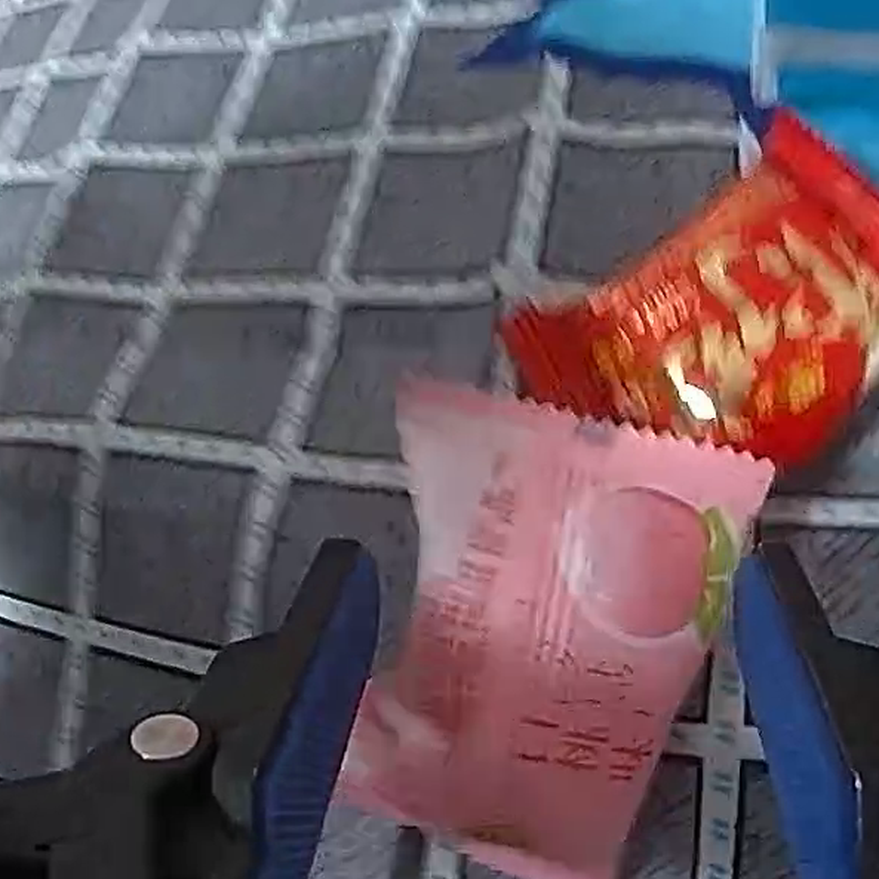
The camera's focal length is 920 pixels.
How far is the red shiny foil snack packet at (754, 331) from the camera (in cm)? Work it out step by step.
Real size ≈ 4.2 cm
Opposite edges: (676, 228), (836, 438)
Size in pixels = sqrt((836 - 676)^2 + (438 - 228)^2) = 264 px
Distance from the camera = focal length * real size / size in pixels = 920 * 4.2 / 264 = 14.6 cm
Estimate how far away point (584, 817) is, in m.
0.111
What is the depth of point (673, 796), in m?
0.121
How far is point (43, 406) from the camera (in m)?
0.178
